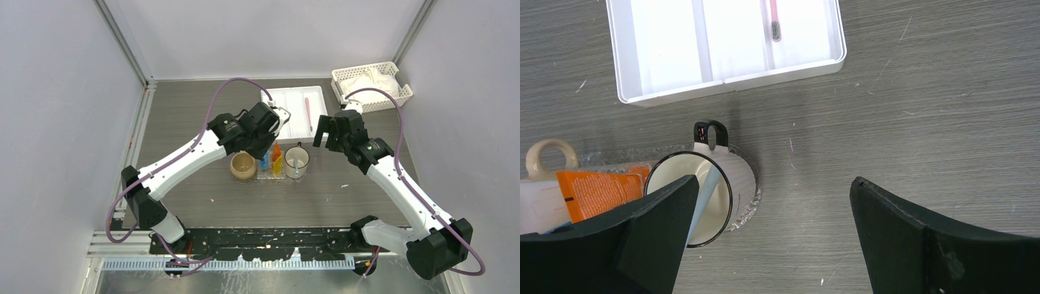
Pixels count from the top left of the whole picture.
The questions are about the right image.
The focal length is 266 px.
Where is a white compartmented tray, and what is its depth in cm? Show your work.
Location: (667, 55)
Opposite edges: (613, 53), (846, 53)
Size in the image = 846 − 613 = 233 px
True size ≈ 27.7 cm
Depth = focal length × true size / size in the image = 266 × 27.7 / 233 = 31.6 cm
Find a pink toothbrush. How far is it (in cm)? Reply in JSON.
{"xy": [773, 19], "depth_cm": 32.3}
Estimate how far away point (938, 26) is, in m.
0.29
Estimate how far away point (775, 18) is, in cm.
32.3
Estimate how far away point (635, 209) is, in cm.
9.5
